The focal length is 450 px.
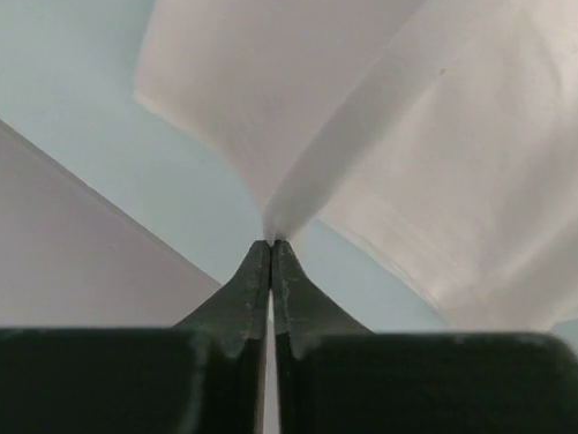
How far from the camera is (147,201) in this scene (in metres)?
0.280

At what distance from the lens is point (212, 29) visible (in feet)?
0.580

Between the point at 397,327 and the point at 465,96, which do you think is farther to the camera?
the point at 397,327

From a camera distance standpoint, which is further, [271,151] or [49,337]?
[271,151]

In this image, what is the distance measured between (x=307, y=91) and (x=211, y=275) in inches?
6.55

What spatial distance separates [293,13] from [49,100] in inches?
6.98

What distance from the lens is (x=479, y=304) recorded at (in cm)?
21.5

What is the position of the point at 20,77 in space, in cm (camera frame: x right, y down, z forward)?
(-16.2, -8.4, 26.1)

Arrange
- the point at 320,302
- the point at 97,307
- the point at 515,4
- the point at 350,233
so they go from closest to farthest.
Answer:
the point at 320,302 < the point at 515,4 < the point at 350,233 < the point at 97,307

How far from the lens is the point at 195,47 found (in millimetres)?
186

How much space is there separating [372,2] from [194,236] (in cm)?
18.1

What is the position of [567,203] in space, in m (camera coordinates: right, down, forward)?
(0.098, -0.005, 0.163)

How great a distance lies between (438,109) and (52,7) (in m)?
0.185

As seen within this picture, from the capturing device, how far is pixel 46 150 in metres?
0.302

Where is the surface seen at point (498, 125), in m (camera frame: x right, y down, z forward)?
(0.071, -0.032, 0.155)

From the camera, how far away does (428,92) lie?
0.517 ft

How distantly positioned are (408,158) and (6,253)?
12.63 inches

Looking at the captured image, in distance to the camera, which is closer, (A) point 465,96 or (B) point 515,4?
(B) point 515,4

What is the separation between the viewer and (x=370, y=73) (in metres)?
0.158

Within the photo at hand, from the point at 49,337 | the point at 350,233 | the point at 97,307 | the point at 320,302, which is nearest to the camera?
the point at 49,337

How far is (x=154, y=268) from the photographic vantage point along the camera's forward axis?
0.378 m

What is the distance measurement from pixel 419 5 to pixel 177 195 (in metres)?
0.170

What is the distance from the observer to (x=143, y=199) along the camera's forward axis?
281 millimetres
